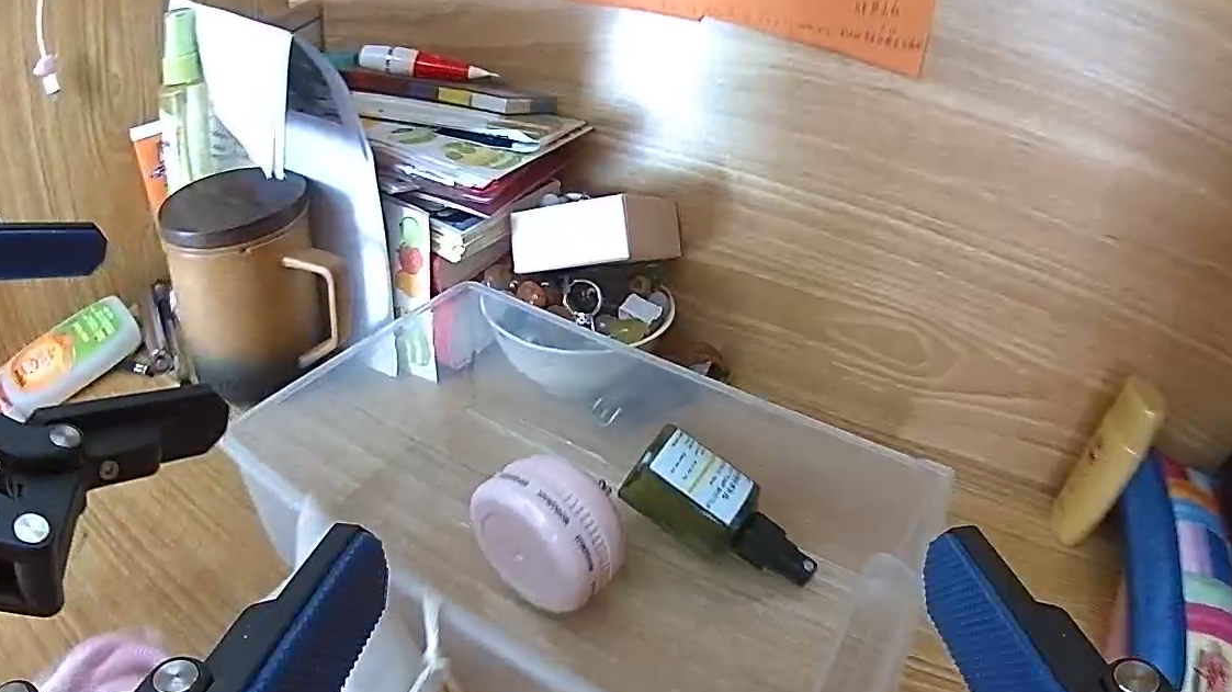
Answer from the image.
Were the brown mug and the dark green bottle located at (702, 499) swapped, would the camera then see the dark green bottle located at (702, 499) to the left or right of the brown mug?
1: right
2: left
2: left
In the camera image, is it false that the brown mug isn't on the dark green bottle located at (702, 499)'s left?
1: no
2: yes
2: yes
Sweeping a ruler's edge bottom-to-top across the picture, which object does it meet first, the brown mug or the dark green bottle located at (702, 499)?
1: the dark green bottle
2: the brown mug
1: the dark green bottle
